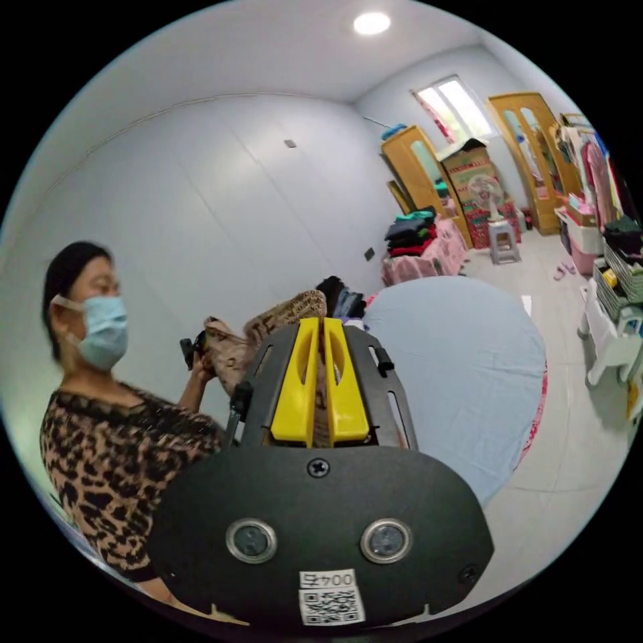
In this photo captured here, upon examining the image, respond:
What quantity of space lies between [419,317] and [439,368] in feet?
0.972

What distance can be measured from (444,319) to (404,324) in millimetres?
192

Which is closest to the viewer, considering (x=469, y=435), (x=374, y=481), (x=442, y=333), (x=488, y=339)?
(x=374, y=481)

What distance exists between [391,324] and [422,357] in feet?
0.897

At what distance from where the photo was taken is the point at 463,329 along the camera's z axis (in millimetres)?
593

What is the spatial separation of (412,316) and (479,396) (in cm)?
48.9

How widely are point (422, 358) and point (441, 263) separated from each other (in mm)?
1006

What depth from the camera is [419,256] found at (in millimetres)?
1262

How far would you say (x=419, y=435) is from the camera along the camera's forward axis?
0.451 m

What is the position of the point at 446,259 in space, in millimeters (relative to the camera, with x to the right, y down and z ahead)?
(1024, -542, 1294)

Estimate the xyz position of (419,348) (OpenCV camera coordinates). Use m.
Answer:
(0.384, 0.091, 0.680)

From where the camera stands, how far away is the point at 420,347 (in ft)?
2.238

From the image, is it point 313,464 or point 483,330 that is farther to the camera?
point 483,330

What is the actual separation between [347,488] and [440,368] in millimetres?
665

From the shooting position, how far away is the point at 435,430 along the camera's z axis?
43.3 cm

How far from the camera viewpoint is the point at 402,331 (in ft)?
2.650

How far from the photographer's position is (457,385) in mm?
476

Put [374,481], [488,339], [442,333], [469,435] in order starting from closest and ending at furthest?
[374,481] < [469,435] < [488,339] < [442,333]

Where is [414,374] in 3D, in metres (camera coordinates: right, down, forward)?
(0.333, 0.176, 0.619)

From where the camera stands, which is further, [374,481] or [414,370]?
[414,370]

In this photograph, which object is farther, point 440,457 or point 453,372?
point 453,372

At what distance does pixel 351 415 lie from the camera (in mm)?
65

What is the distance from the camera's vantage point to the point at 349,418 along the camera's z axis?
0.064 meters
